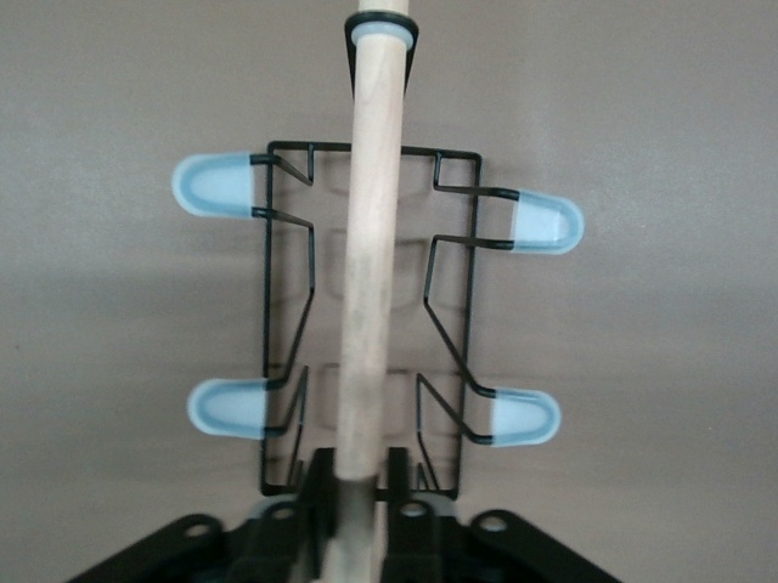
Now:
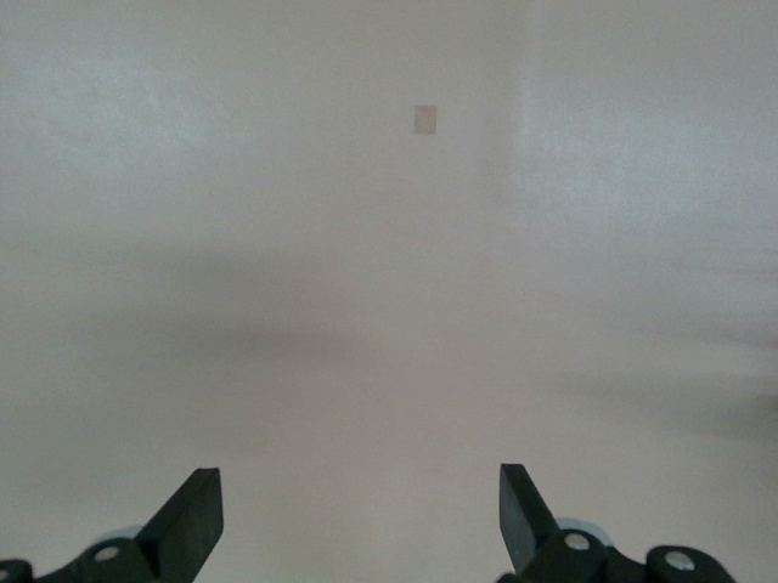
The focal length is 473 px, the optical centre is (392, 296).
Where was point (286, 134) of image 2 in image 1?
[142, 237]
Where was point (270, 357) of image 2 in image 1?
out of view
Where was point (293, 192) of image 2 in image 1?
[165, 332]
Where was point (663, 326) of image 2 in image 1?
out of view
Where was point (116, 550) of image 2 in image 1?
on the gripper
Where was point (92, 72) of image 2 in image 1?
out of view
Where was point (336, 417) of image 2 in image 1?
out of view
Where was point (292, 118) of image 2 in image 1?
[149, 209]
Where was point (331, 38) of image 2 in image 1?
[202, 71]
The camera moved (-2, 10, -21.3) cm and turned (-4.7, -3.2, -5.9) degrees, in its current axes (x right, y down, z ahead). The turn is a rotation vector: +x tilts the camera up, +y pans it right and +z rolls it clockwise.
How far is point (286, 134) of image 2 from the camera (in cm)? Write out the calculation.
Same point in image 1: (142, 237)
Lens distortion: small
Without the rotation = (142, 237) rotated by (4.7, 3.2, 5.9) degrees = (180, 175)
Parallax in x = 180 - 286 = -106 px
Pixels from centre = 180 - 392 = -212 px
Depth = (focal length × move right - pixels from centre × move ahead) / parallax = (473 × (-2) - (-212) × (-21.3)) / (-106) = (-946 - 4515.6) / (-106) = -5461.6 / (-106) = 51.5 cm
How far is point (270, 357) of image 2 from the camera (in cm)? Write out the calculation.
Same point in image 1: out of view, so can't triangulate
Estimated depth ≈ 56.2 cm
